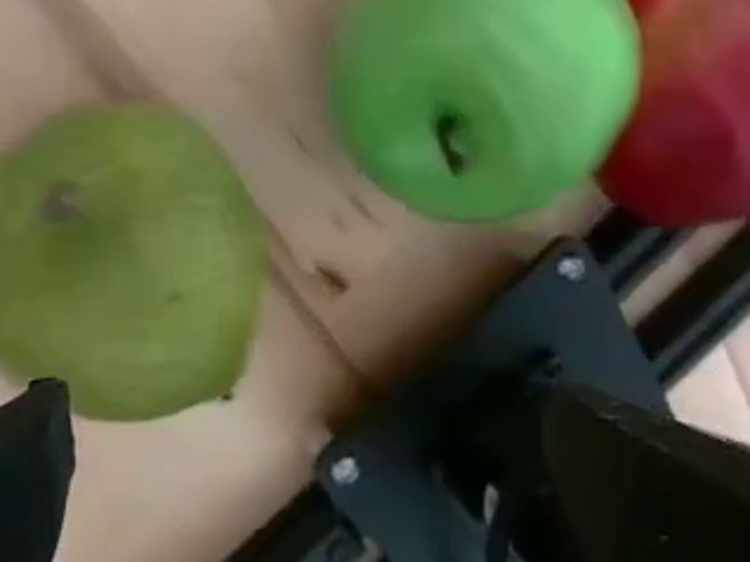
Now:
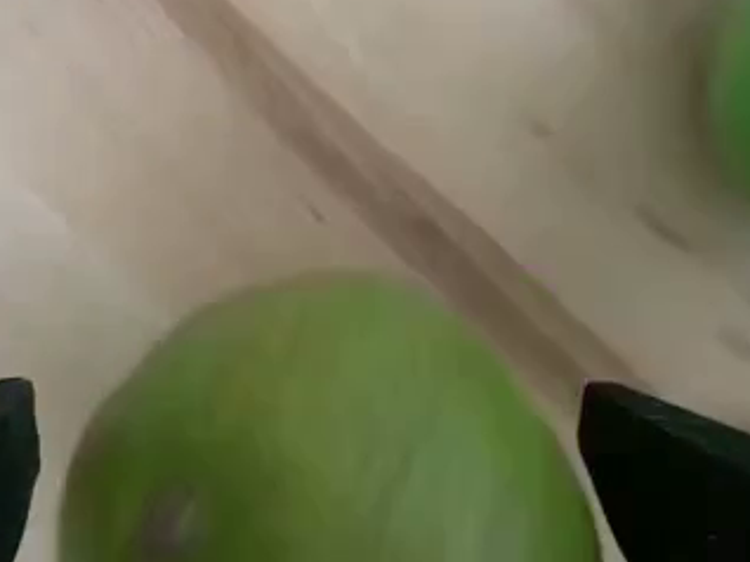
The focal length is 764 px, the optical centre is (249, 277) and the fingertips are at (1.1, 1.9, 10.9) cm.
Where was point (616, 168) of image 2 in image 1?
[279, 103]
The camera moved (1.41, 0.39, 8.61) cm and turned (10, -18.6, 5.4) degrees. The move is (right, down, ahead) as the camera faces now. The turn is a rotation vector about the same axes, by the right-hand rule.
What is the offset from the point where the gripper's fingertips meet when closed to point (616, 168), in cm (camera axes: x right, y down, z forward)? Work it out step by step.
Same point in image 1: (279, 103)
Lens distortion: small
Without the rotation = (279, 103) rotated by (-10, 18.6, -5.4) degrees = (525, 219)
Shift in x = 525 − 616 = -91 px
Pixels from centre = 525 − 249 = 276 px
Depth = (focal length × move right − pixels from centre × move ahead) ÷ shift = (764 × 1.41 − 276 × 8.61) ÷ (-91) = (1077.24 − 2376.36) ÷ (-91) = -1299.12 ÷ (-91) = 14.3 cm
Right of the camera = (x − centre x) × depth ÷ focal length = (616 − 249) × 14.3 ÷ 764 = 6.9 cm
Down from the camera = (y − centre y) × depth ÷ focal length = (168 − 277) × 14.3 ÷ 764 = -2.0 cm
Offset = (right, down, depth) − fingertips = (6.9, -2.0, 14.3) − (1.1, 1.9, 10.9) = (5.8, -3.9, 3.4) cm
Would closing now pinch that exact spot? no
